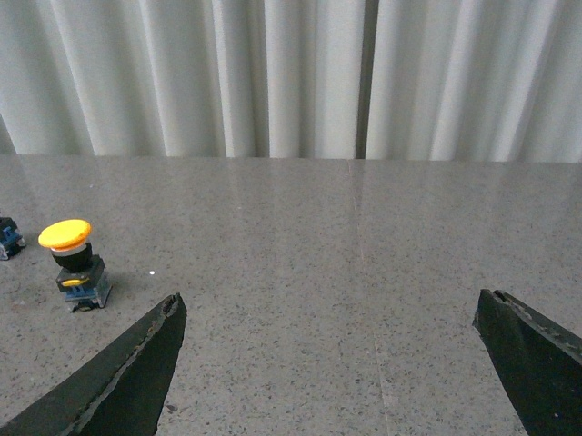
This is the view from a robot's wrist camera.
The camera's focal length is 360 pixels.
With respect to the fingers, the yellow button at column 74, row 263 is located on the left.
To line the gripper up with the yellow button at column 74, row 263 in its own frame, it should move 19 cm to the left and 11 cm down.
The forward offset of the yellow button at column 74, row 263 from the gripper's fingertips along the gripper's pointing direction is 17 cm.
